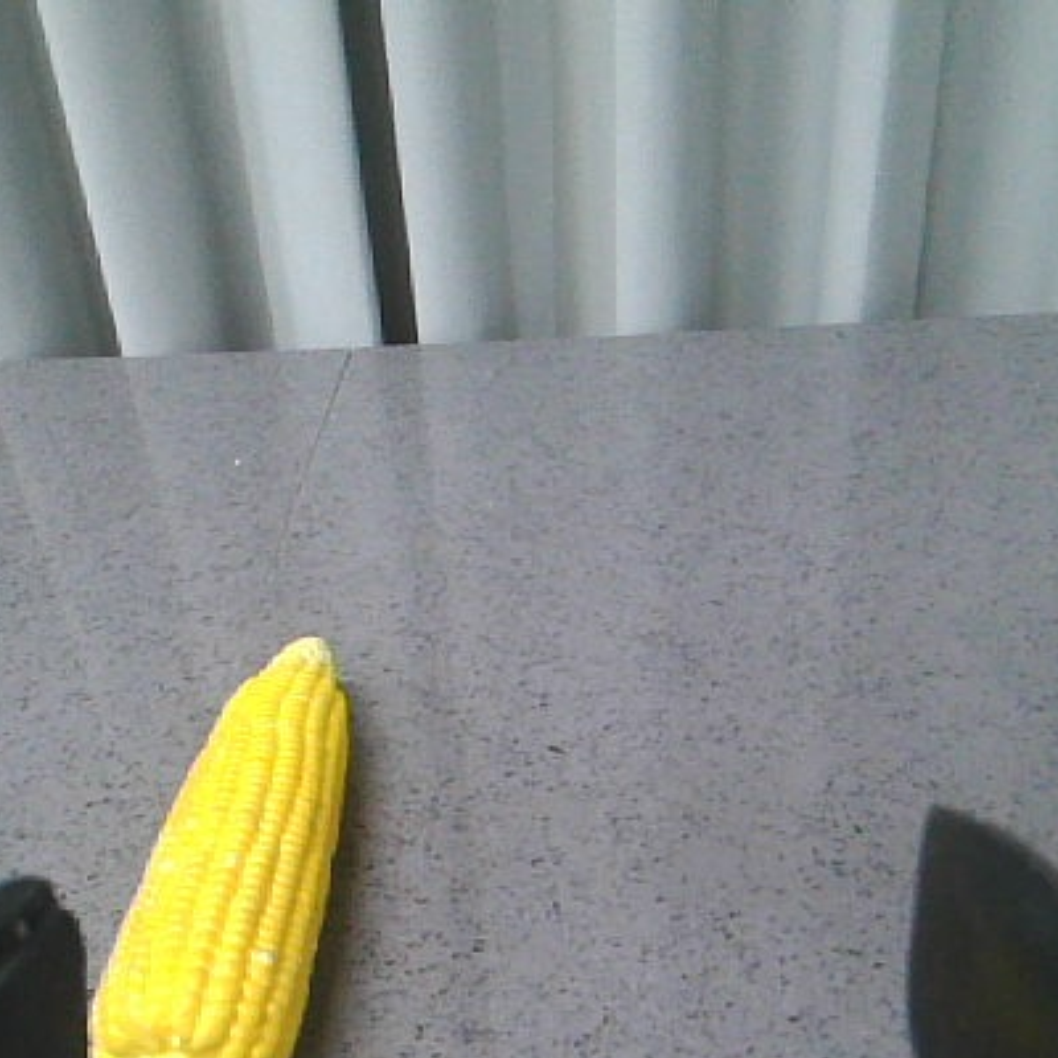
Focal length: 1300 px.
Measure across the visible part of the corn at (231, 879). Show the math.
True size: about 4.7 cm
Opposite edges: (154, 854), (320, 909)
Apparent size = sqrt((320 - 154)^2 + (909 - 854)^2) = 175 px
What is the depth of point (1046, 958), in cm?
9.3
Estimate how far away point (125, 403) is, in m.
0.712
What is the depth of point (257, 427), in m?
0.674
